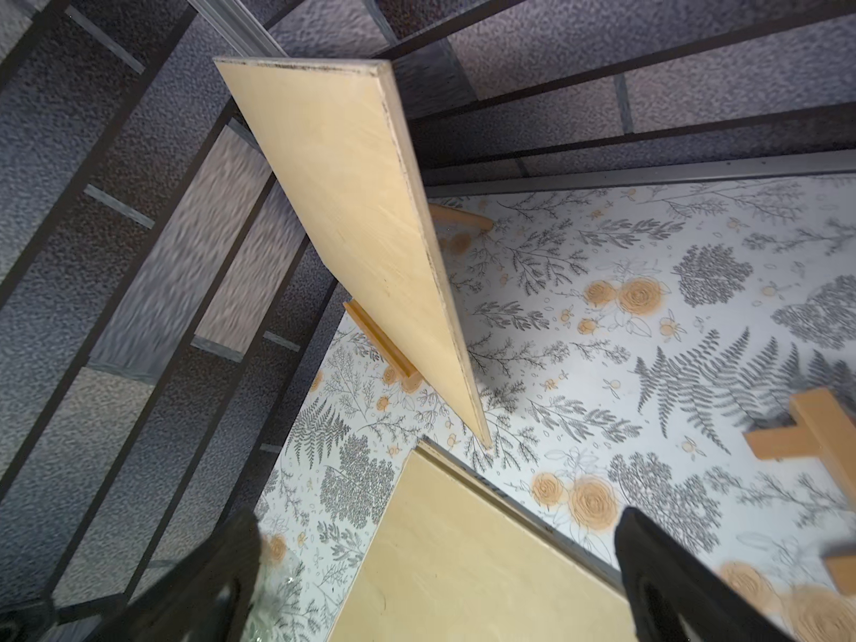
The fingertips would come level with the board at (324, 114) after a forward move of 0.18 meters.
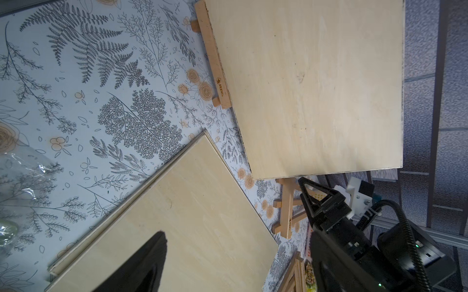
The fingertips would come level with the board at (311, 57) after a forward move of 0.26 meters.
